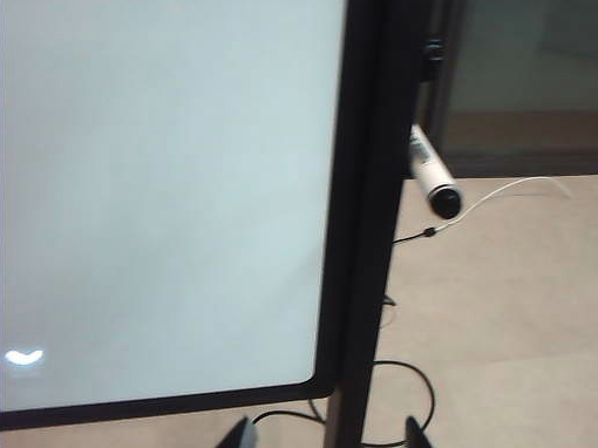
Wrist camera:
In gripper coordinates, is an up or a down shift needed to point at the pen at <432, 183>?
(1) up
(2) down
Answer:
2
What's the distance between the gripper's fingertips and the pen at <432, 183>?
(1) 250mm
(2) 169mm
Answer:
2
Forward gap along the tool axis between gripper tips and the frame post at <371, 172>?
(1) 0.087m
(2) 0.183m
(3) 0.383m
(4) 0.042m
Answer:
2
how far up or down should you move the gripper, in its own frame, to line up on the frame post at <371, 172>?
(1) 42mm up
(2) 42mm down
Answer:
2
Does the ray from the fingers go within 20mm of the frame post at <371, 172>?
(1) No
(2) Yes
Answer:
1
